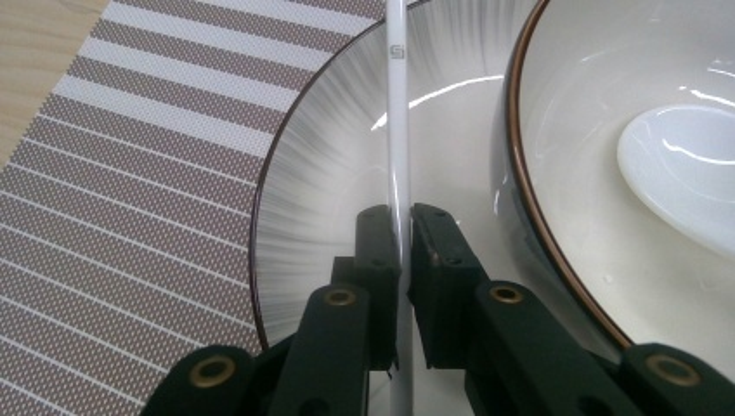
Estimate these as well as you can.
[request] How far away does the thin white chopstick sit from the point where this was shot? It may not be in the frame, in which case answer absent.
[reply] 8.9 centimetres
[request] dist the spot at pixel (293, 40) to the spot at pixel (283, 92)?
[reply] 2.7 centimetres
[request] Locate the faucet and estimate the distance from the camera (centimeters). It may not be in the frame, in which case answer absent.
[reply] absent
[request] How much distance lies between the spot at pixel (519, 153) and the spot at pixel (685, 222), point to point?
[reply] 7.7 centimetres
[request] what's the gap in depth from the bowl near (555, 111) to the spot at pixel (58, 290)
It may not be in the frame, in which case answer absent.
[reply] 2.9 centimetres
